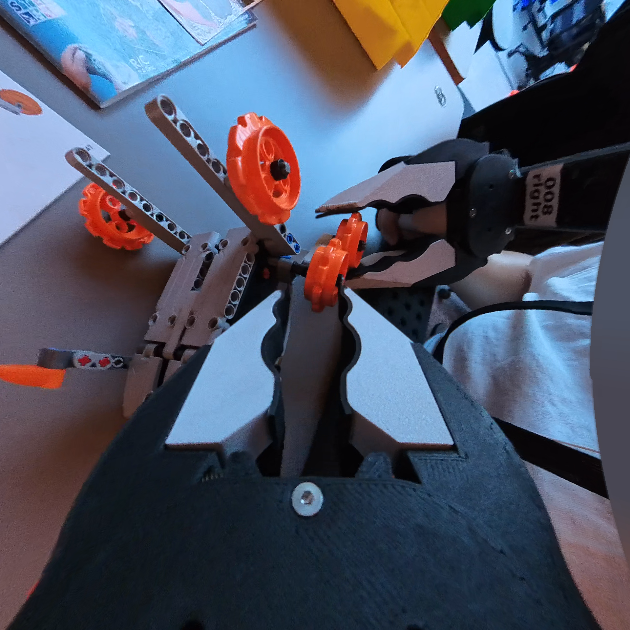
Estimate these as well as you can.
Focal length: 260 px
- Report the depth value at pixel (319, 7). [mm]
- 306mm
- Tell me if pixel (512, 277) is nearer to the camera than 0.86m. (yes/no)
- yes
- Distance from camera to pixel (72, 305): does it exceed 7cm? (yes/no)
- yes
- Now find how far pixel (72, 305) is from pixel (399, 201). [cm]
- 20.9cm
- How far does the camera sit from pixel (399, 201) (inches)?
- 6.8in
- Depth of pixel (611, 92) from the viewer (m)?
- 0.495m
